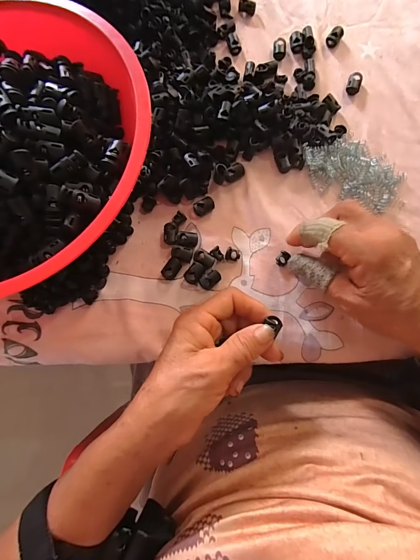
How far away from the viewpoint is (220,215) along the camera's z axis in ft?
0.971

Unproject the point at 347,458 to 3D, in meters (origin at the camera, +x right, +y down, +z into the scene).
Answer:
(0.101, 0.131, 0.217)

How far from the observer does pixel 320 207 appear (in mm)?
295

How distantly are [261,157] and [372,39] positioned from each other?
0.201m

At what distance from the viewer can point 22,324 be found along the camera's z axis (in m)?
0.269

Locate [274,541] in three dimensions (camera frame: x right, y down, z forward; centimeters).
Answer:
(3.8, 15.3, 17.3)

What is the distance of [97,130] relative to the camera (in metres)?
0.244

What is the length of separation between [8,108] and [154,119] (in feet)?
0.393

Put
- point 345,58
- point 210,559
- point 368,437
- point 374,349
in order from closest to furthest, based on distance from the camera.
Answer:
point 210,559 < point 368,437 < point 374,349 < point 345,58

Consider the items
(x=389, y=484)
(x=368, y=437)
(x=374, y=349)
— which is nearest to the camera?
(x=389, y=484)

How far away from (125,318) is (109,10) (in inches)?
12.79

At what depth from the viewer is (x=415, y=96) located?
12.63 inches

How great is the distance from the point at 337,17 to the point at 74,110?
329 mm

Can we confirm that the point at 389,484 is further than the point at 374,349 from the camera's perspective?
No

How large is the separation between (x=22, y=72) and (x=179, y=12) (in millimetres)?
190

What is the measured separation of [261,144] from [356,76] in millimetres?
134

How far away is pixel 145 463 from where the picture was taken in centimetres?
19.7

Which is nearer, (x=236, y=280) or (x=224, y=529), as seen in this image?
(x=224, y=529)

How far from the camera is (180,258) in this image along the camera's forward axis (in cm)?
28.1

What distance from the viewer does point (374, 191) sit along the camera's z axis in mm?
294

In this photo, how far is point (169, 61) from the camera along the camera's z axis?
31.3cm

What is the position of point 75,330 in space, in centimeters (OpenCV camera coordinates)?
(-12.3, 4.6, 27.0)
